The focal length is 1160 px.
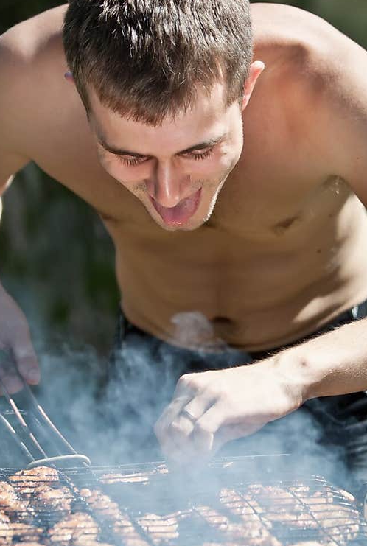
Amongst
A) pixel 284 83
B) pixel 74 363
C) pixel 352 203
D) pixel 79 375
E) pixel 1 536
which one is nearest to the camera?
pixel 1 536

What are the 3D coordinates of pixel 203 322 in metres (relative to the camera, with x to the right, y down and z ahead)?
(0.05, 0.13, 3.11)

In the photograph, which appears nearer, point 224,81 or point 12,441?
point 224,81

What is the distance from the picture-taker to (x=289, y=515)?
2.20 meters

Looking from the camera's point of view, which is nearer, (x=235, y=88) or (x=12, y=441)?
(x=235, y=88)

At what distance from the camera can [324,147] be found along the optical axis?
8.28 ft

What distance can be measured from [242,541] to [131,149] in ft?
2.45

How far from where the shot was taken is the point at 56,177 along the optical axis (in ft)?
9.91

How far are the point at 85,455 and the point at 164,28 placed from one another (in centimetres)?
109

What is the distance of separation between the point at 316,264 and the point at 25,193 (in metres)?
3.59

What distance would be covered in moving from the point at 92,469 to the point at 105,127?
71 centimetres

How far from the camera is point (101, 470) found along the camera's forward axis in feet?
7.78

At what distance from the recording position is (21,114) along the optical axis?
2.82m

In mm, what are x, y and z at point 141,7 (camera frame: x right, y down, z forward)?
(-77, -486, 2138)

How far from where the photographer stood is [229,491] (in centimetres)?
227

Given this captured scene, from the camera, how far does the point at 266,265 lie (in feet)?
9.67

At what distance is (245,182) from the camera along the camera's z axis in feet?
8.88

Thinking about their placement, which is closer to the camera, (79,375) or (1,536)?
(1,536)

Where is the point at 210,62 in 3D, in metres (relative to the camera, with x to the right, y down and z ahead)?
(0.05, -0.38, 2.12)

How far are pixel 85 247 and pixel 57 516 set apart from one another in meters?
4.35

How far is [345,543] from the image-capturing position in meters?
2.13

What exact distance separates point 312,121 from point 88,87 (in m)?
0.55

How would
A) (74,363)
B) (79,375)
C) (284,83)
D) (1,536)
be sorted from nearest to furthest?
1. (1,536)
2. (284,83)
3. (79,375)
4. (74,363)
